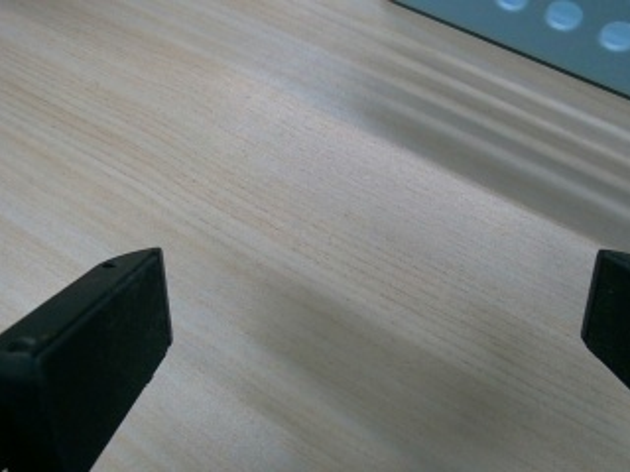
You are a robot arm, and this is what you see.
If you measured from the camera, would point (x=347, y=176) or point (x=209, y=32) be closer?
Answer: Of point (x=347, y=176) and point (x=209, y=32), the camera is closer to point (x=347, y=176).
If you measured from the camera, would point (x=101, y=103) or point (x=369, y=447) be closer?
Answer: Of point (x=101, y=103) and point (x=369, y=447), the camera is closer to point (x=369, y=447).
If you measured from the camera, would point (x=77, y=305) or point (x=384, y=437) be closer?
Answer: Of point (x=77, y=305) and point (x=384, y=437), the camera is closer to point (x=77, y=305).
